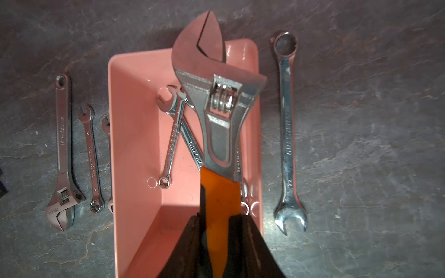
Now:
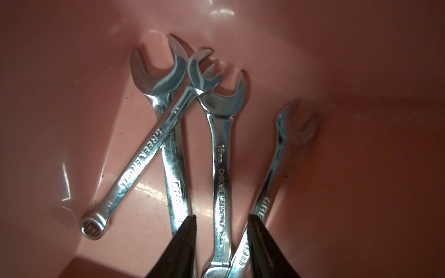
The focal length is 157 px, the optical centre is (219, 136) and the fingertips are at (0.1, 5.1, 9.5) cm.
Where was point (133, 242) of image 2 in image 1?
[184, 185]
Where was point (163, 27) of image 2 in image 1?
[164, 85]
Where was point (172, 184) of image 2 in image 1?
[190, 145]
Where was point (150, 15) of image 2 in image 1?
[157, 83]
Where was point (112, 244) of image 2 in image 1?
[175, 191]
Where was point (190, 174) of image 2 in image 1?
[196, 138]
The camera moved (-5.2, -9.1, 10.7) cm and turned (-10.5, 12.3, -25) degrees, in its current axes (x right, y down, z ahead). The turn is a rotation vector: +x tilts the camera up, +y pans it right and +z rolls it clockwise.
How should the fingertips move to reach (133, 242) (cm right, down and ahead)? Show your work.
In image 1: (184, 185)
Lens distortion: small
With the camera's turn undone = (184, 185) rotated by (10.5, -12.3, 25) degrees = (136, 131)
Disparity in y = 131 - 242 = -111 px
Pixels from centre = 131 - 136 = -5 px
Depth = (focal length × move down - pixels from centre × move ahead) / disparity = (157 × (-9.1) - (-5) × 10.7) / (-111) = (-1428.7 - (-53.5)) / (-111) = -1375.2 / (-111) = 12.4 cm
Right of the camera ≈ -6.8 cm
Down from the camera ≈ 7.9 cm
Offset = (right, down, depth) - fingertips = (-6.8, 7.9, 12.4) - (0.1, 5.1, 9.5) = (-6.9, 2.8, 2.9) cm
Between the fingers? no
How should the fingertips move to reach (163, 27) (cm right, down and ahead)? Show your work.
In image 1: (164, 85)
Lens distortion: small, but non-square pixels can throw off triangulation
Estimated depth ≈ 9.5 cm
Right of the camera ≈ -3.4 cm
Down from the camera ≈ -6.2 cm
Offset = (right, down, depth) - fingertips = (-3.4, -6.2, 9.5) - (0.1, 5.1, 9.5) = (-3.5, -11.3, 0.0) cm
Between the fingers? no
